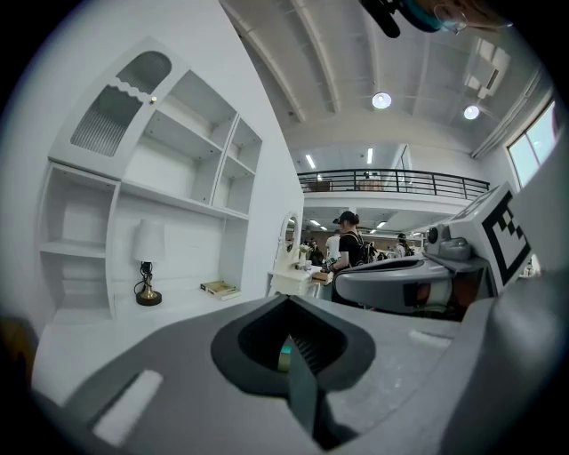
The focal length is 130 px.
[request] Report the depth value at the point at (220, 292). Use mm.
[reply] 723
[request] Pick the farther one: the point at (240, 227) or the point at (285, 124).
[reply] point at (285, 124)
[request] Figure out whether the point at (169, 161) or the point at (331, 131) is nearer the camera.
[reply] point at (169, 161)
[request] Would you say the point at (207, 323) is behind the point at (267, 254), depth-wise, from the camera's view?
[reply] No.
[request] I need the actual distance from the point at (240, 227) to the point at (331, 131), not the on-screen one. Use mm.
[reply] 5340
[request] Please give distance of the point at (285, 124) from the point at (169, 161). Use mm.
[reply] 5371
